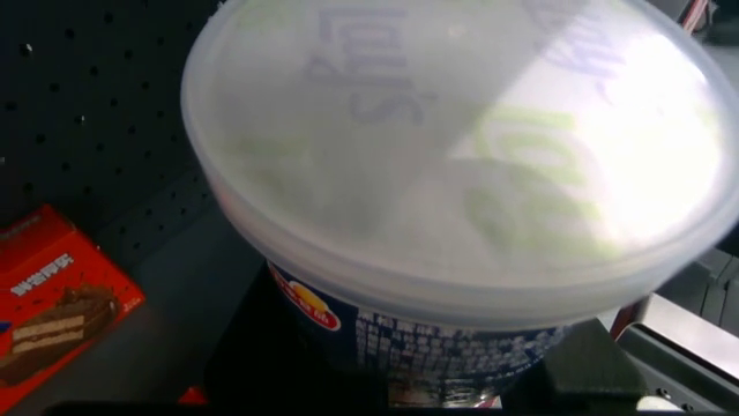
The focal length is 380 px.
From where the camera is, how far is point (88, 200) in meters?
0.282

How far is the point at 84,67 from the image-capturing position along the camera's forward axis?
24.0 cm

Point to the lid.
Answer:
(463, 150)

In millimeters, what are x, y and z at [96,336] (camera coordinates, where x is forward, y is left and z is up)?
(292, 213, -96)

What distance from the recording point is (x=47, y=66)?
22.4 cm

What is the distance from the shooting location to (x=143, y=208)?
0.325 meters

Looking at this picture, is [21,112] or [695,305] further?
[695,305]

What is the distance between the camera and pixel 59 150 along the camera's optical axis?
250 mm

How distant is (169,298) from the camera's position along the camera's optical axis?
32.6 cm

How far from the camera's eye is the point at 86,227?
0.289 metres

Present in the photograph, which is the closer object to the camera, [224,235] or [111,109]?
[111,109]

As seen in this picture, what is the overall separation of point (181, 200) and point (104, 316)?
0.381 feet

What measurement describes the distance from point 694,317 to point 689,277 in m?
0.058

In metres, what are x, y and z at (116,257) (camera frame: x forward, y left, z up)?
(0.322, 0.217, -0.037)

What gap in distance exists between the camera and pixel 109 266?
0.276m

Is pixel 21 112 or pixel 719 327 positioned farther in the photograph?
pixel 719 327

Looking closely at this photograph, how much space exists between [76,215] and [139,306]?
89 millimetres

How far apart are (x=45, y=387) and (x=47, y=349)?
35 mm
